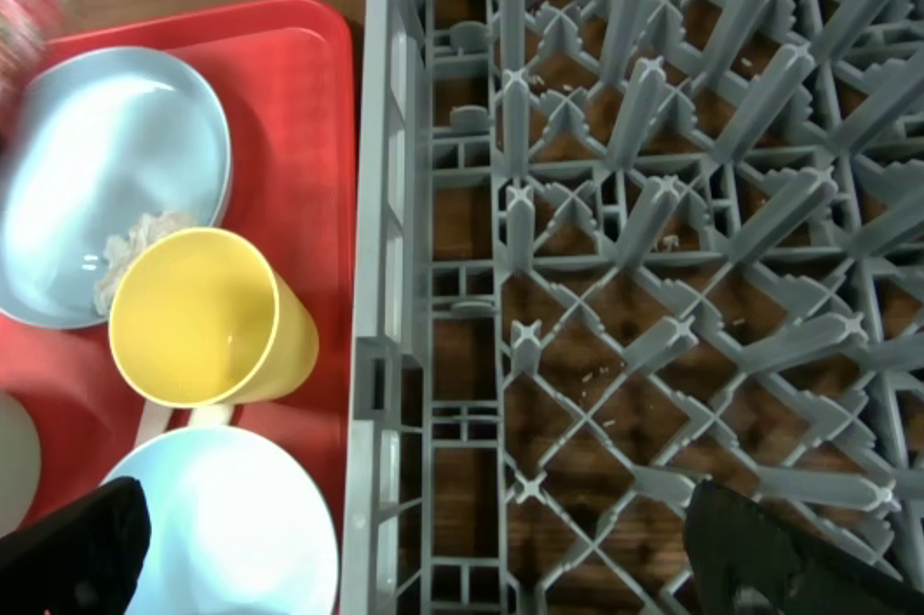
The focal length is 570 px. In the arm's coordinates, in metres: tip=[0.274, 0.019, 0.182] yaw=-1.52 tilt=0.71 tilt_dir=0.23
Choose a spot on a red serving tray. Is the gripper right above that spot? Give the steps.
Red serving tray: at (269, 47)
Spot straight below the gripper: (476, 473)
Error right in the image ≈ -0.127 m
Error up in the image ≈ 0.260 m
Image right, in the arm's axes = (cos(yaw), sin(yaw)) = (cos(-1.52), sin(-1.52)) = (0.051, -0.999)
Image up, in the arm's axes = (-sin(yaw), cos(yaw)) = (0.999, 0.051)
Move = error right · image right + error up · image up = -0.127 · (0.051, -0.999) + 0.260 · (0.999, 0.051) = (0.253, 0.140) m
Goal = tip + move = (0.274, 0.019) + (0.253, 0.140) = (0.527, 0.159) m
Distance to move = √(0.253² + 0.140²) = 0.289 m
Lined up (within 0.02 m)? 0.289 ≥ 0.02, so no
